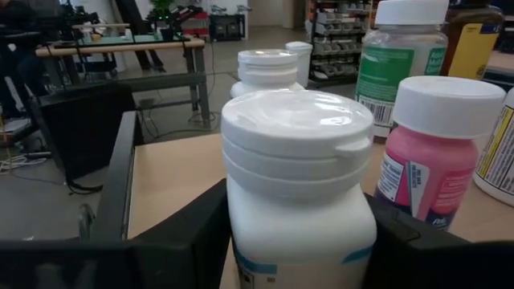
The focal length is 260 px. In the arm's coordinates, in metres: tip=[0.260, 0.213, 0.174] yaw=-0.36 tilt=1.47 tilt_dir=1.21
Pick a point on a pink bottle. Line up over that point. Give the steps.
Pink bottle: at (430, 157)
Going straight down, the gripper lands at: (276, 258)
Offset right in the picture ≈ 0.063 m
Offset up in the picture ≈ 0.008 m
Picture right, in the arm's axes = (cos(yaw), sin(yaw)) = (cos(-0.36), sin(-0.36)) = (0.936, -0.352)
Picture up, in the arm's axes = (-sin(yaw), cos(yaw)) = (0.352, 0.936)
Move = offset right × picture right + offset up × picture up = 0.063 × (0.936, -0.352) + 0.008 × (0.352, 0.936) = (0.062, -0.015) m
New position = tip + move = (0.260, 0.213) + (0.062, -0.015) = (0.322, 0.198) m
Distance to move = √(0.062² + (-0.015)²) = 0.064 m
Lined up before moving (within 0.02 m)? 0.064 ≥ 0.02, so no
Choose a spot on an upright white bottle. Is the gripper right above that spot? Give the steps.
Upright white bottle: at (298, 193)
Going straight down, the gripper lands at: (276, 258)
Offset right in the picture ≈ -0.002 m
Offset up in the picture ≈ -0.040 m (measured parallel to the ground, though from here the point appears above the landing spot)
Picture right, in the arm's axes = (cos(yaw), sin(yaw)) = (cos(-0.36), sin(-0.36)) = (0.936, -0.352)
Picture up, in the arm's axes = (-sin(yaw), cos(yaw)) = (0.352, 0.936)
Move = offset right × picture right + offset up × picture up = -0.002 × (0.936, -0.352) + (-0.040) × (0.352, 0.936) = (-0.016, -0.037) m
New position = tip + move = (0.260, 0.213) + (-0.016, -0.037) = (0.244, 0.176) m
Distance to move = √((-0.016)² + (-0.037)²) = 0.040 m
Lined up (within 0.02 m)? 0.040 ≥ 0.02, so no
